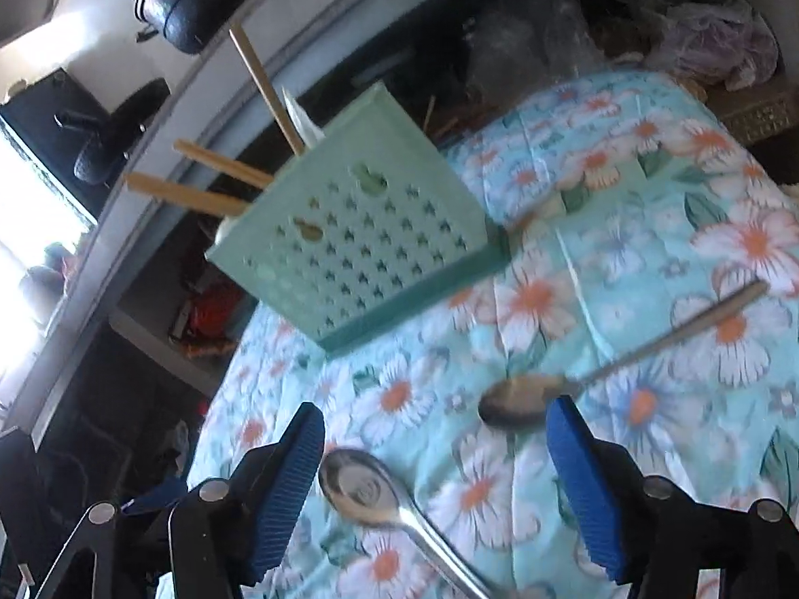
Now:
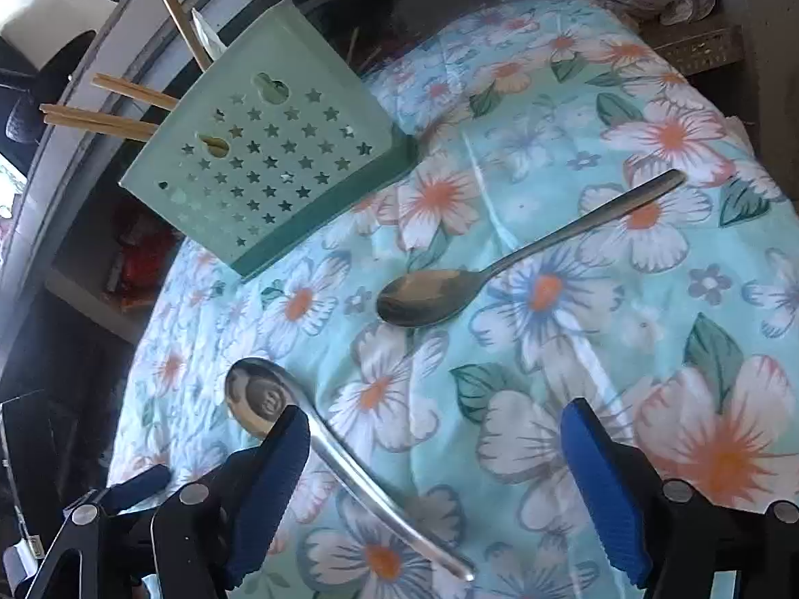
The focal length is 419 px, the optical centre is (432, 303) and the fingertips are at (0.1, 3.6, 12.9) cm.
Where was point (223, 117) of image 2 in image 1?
[318, 203]
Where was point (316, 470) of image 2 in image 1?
[414, 559]
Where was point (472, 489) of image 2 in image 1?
[567, 585]
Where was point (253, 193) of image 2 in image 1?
[346, 279]
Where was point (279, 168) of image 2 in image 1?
[374, 257]
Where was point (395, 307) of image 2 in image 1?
[500, 414]
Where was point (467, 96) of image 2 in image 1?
[558, 189]
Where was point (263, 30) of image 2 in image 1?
[360, 121]
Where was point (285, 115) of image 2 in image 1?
[382, 206]
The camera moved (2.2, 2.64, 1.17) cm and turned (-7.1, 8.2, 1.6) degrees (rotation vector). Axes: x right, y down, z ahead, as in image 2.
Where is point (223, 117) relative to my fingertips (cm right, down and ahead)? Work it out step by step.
In image 1: (318, 203)
Lens distortion: too large to triangulate
Depth ≈ 22.2 cm
Right of the camera ≈ -13.2 cm
Down from the camera ≈ -11.8 cm
From the fingertips = (right, down, depth) − fingertips = (-13.2, -11.8, 22.2) − (0.1, 3.6, 12.9) = (-13.3, -15.4, 9.3) cm
If I closed now, would that point be between the fingertips? no
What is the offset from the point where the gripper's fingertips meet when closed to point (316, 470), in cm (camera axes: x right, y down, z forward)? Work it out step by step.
In image 1: (414, 559)
Lens distortion: too large to triangulate
Depth ≈ 17.7 cm
Right of the camera ≈ -5.3 cm
Down from the camera ≈ 7.7 cm
From the fingertips = (right, down, depth) − fingertips = (-5.3, 7.7, 17.7) − (0.1, 3.6, 12.9) = (-5.4, 4.1, 4.8) cm
If I closed now, would that point be between the fingertips? no
